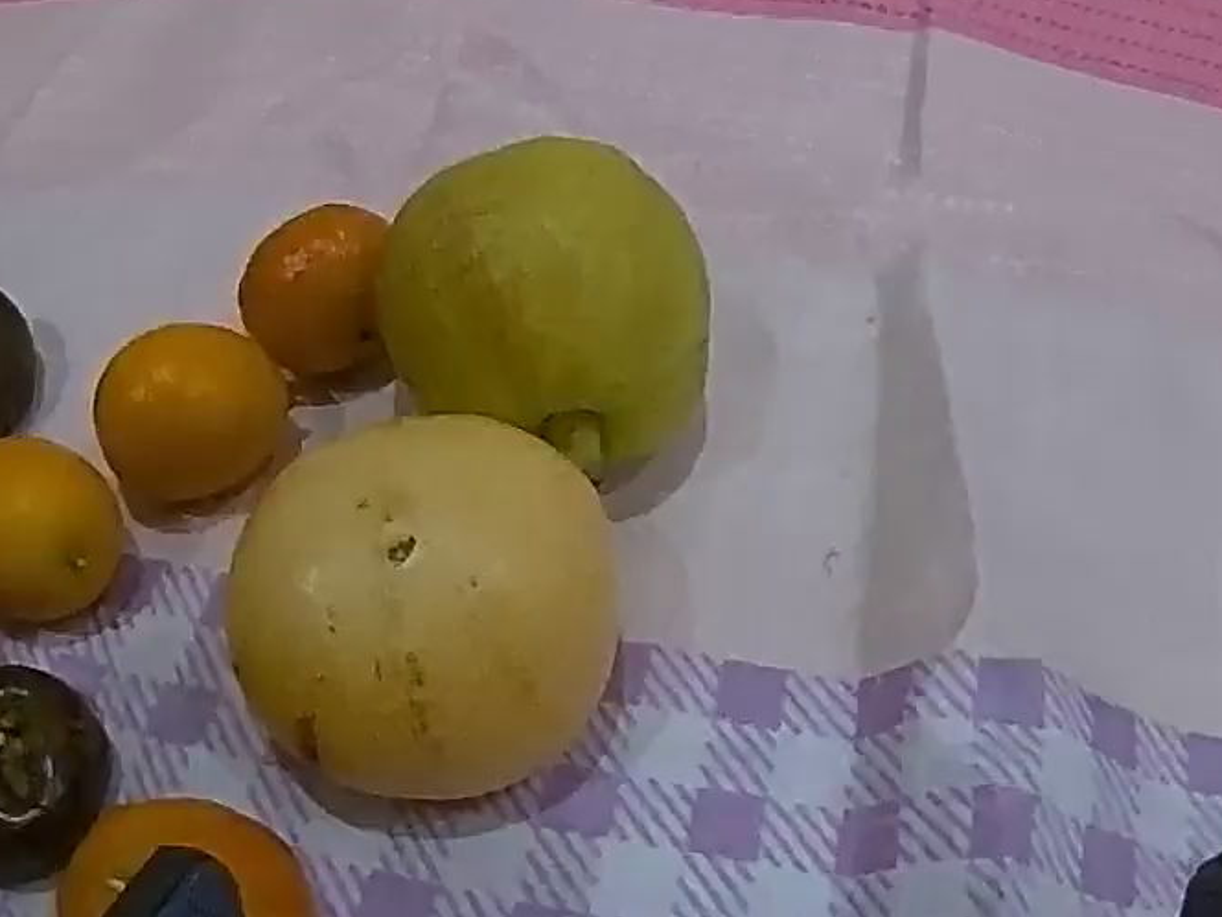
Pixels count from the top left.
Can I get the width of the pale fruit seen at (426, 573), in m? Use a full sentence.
The breadth of the pale fruit seen at (426, 573) is about 0.06 m.
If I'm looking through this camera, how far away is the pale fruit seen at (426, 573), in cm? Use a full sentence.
From the lens, the pale fruit seen at (426, 573) is about 16 cm away.
